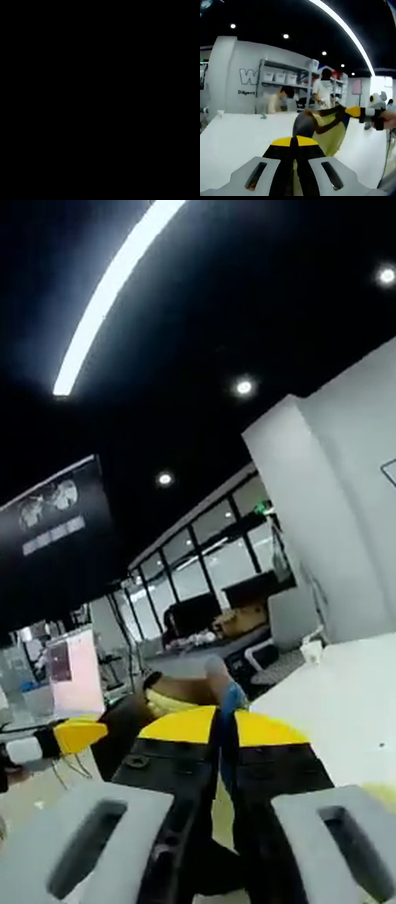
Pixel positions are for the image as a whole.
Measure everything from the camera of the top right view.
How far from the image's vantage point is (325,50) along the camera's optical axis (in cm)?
311.2

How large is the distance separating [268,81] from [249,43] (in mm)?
1606

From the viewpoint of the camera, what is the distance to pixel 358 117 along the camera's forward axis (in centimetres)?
20.7

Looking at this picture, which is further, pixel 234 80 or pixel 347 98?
pixel 347 98

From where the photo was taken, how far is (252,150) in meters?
0.34

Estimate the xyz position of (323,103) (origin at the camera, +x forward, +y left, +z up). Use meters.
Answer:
(1.679, -0.508, -0.117)

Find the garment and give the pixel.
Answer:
[330, 132]

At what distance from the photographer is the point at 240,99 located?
2.18 m

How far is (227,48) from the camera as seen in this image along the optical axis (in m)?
1.52

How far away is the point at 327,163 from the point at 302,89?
324.8 cm

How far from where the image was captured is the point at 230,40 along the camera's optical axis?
5.009 feet

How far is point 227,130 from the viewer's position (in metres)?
0.44

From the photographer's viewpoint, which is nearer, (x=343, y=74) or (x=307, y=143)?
(x=307, y=143)

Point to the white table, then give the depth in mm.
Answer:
[230,138], 363 mm

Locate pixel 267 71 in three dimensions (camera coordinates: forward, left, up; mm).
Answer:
(2080, 779, 671)

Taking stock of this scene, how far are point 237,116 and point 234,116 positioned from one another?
0.095ft

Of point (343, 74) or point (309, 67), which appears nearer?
point (309, 67)

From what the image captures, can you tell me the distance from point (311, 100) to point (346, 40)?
2.55 m

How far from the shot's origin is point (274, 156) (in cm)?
6.1
